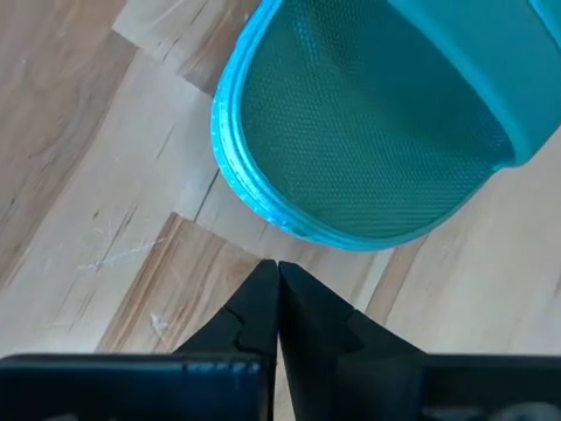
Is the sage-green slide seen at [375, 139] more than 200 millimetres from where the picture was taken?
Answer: nope
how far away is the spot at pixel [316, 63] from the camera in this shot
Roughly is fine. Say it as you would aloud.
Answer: one hundred seventeen millimetres
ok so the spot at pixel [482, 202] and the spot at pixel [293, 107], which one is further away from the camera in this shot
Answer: the spot at pixel [482, 202]
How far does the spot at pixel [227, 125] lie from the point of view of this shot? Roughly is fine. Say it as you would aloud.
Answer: one hundred three millimetres
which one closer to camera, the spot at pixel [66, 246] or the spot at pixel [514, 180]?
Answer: the spot at pixel [66, 246]
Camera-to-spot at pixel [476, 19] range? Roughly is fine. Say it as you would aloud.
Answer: one hundred three millimetres
